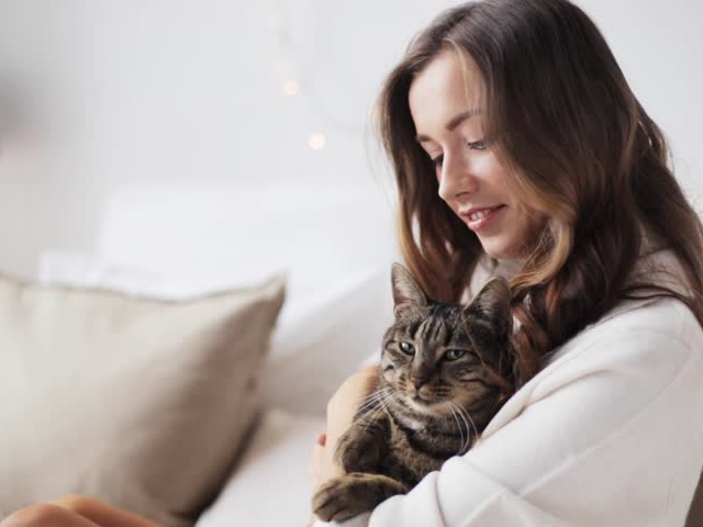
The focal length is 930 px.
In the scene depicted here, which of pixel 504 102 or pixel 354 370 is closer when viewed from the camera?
pixel 504 102

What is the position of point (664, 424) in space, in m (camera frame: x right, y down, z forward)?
(0.33, 0.17, 0.98)

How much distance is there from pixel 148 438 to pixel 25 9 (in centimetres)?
162

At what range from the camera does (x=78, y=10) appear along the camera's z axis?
8.91ft

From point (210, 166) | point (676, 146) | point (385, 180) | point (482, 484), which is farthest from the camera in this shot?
point (210, 166)

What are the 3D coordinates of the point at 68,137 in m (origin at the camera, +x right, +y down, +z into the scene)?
(-0.84, -0.37, 2.81)

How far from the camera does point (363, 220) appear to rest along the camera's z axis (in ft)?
6.61

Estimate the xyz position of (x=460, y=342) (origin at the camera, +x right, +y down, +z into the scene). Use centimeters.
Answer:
(13, 9, 106)

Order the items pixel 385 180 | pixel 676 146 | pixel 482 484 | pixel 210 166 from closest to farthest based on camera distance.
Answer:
1. pixel 482 484
2. pixel 676 146
3. pixel 385 180
4. pixel 210 166

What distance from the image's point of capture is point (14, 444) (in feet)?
5.98

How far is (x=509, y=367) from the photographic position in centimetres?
110

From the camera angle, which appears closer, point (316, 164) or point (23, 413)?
point (23, 413)

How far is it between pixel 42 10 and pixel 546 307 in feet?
7.14

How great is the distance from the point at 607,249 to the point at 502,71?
0.25 meters

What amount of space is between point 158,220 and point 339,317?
0.68 m

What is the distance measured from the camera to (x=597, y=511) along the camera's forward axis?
0.98 m

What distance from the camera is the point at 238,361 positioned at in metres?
1.83

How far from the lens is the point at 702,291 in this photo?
1.09 metres

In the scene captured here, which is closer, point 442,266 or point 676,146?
point 442,266

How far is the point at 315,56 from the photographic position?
226cm

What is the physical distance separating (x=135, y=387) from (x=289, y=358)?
329 millimetres

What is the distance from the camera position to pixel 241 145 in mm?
2472

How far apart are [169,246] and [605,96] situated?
4.70 ft
